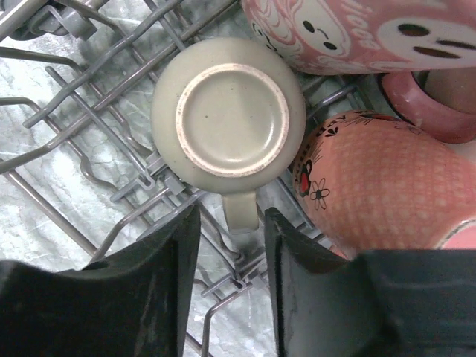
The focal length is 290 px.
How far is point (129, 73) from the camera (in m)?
0.153
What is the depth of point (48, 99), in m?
0.154
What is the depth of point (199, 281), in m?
0.195
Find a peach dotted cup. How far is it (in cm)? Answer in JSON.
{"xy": [372, 182], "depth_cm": 10.6}
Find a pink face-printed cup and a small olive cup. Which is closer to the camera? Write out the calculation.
Pink face-printed cup: at (357, 33), depth ≈ 6.8 cm
Small olive cup: at (229, 114), depth ≈ 10.2 cm
Comparison: 6.8 < 10.2
Closer: pink face-printed cup
